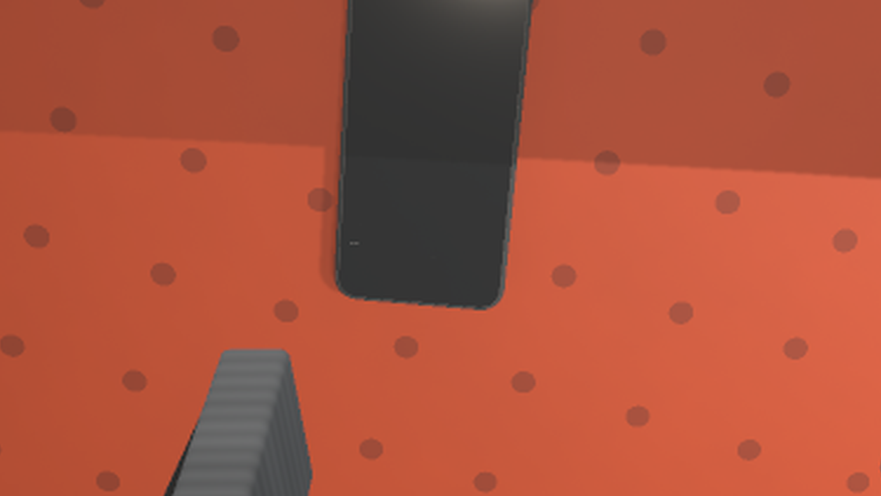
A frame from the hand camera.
Relative to the TCP, is the phone off to the right? Format: JSON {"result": false}
What's the camera depth reading for the spot at pixel (522, 200), in centimeters? Format: JSON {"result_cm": 42.9}
How far does the hand need to go straight ahead to be even with the phone, in centimeters? Format: JSON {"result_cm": 24.4}
How far across, left or right, is the spot at pixel (522, 200) from the jaws, in centimeters? Format: JSON Positive means right. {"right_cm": -1.5}
